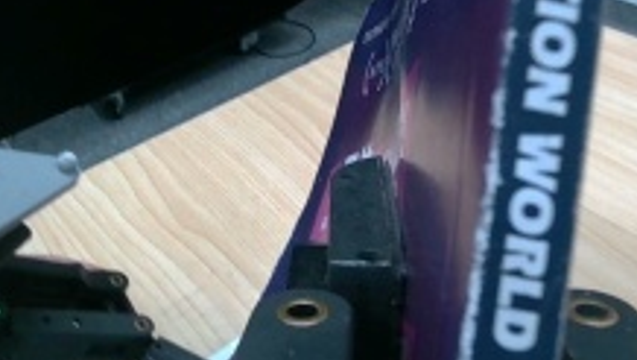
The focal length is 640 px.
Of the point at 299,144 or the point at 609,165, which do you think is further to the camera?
the point at 299,144

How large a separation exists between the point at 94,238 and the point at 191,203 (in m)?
0.06

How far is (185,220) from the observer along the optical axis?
377 mm

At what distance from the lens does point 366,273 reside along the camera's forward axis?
0.08 m

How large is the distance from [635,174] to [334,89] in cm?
21.2

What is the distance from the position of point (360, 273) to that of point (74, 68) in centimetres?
140.1

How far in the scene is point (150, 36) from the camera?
1435mm

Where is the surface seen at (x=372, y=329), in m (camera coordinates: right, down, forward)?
(0.007, 0.019, 0.081)

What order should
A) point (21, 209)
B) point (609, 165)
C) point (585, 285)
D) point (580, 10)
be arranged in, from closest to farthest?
1. point (580, 10)
2. point (21, 209)
3. point (585, 285)
4. point (609, 165)

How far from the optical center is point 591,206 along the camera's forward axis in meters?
0.34

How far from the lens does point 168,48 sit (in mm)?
1480

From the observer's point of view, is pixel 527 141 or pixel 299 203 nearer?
pixel 527 141

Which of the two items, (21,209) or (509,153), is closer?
(509,153)

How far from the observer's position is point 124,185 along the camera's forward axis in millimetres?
412

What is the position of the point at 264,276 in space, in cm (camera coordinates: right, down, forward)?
(-2.8, 5.0, 33.4)

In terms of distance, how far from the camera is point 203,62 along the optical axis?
1744mm

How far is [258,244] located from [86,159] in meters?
1.22

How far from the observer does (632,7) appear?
1.56 meters

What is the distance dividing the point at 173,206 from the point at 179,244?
34mm

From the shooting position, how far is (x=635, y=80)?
41.9 cm

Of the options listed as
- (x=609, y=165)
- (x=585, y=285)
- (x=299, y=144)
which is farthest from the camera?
(x=299, y=144)

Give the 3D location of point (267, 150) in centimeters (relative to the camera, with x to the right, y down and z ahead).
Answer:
(-3.3, -1.9, 41.8)

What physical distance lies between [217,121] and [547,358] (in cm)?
41.8
